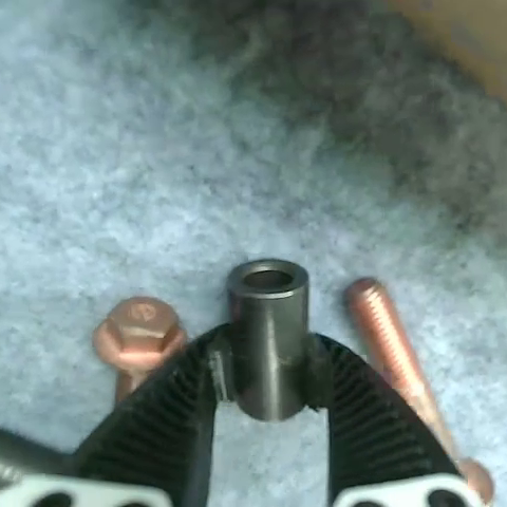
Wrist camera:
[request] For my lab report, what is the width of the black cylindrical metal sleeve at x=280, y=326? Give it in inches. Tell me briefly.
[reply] The physical width of the black cylindrical metal sleeve at x=280, y=326 comes out to 0.7 in.
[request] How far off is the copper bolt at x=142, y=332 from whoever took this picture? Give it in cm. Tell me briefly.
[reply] The copper bolt at x=142, y=332 is at a depth of 10.8 cm.
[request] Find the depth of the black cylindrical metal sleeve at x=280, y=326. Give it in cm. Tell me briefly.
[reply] Measured from the camera, the black cylindrical metal sleeve at x=280, y=326 is 10.0 cm away.
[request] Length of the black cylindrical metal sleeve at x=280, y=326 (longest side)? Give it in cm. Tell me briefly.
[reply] At its longest, the black cylindrical metal sleeve at x=280, y=326 measures roughly 3.6 cm.
